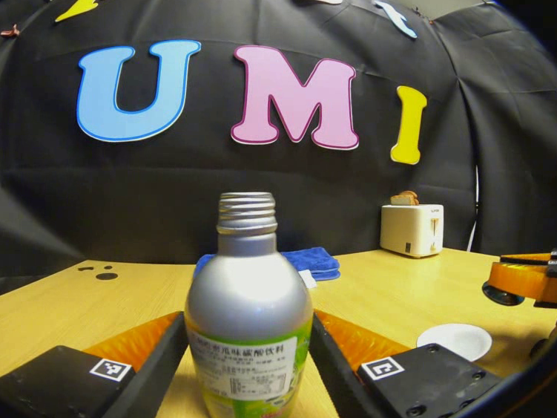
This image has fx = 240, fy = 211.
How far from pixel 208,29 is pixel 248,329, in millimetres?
My estimate is 669 mm.
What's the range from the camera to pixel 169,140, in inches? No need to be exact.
It's 18 in away.
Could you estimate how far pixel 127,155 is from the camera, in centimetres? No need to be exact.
44 cm.
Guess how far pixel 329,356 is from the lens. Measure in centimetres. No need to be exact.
About 10 cm from the camera.
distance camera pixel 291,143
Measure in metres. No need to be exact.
0.55 m or so.
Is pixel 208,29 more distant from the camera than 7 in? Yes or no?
yes
